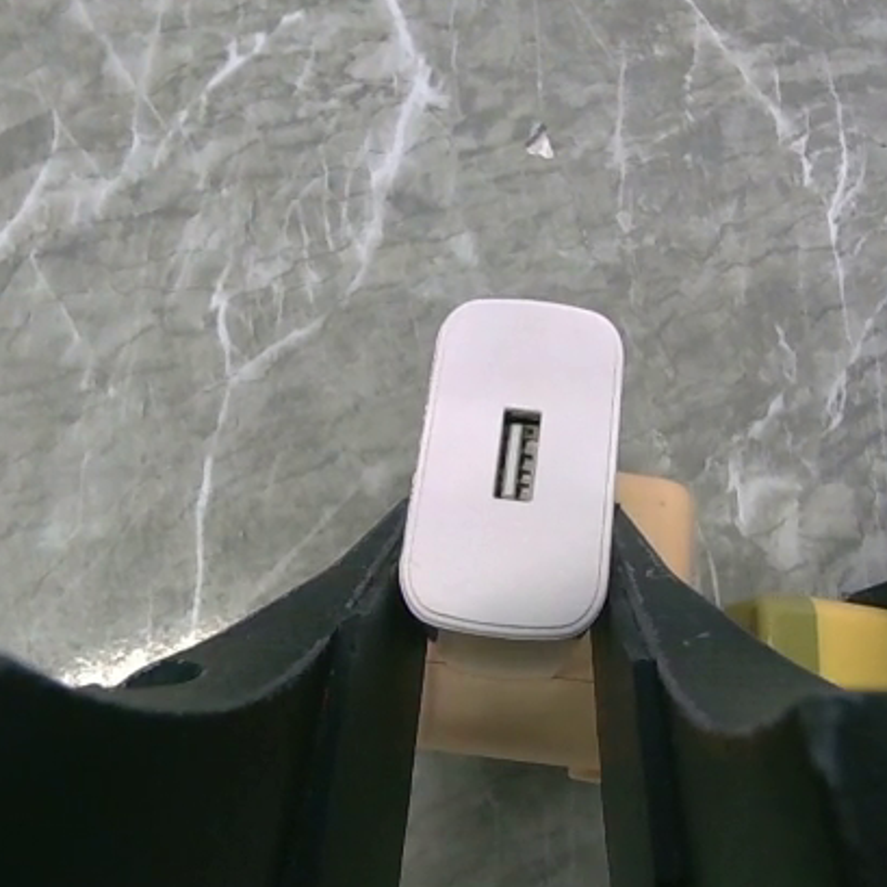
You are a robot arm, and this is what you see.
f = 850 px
Operator: The white plug — depth (metres)? No need to be exact.
Robot: 0.11
Operator: For my lab report, what is the width of the white plug (metres)? No need to be exact.
Robot: 0.03
Operator: I need the length of the white plug. Give it in metres. No need to be exact.
Robot: 0.05
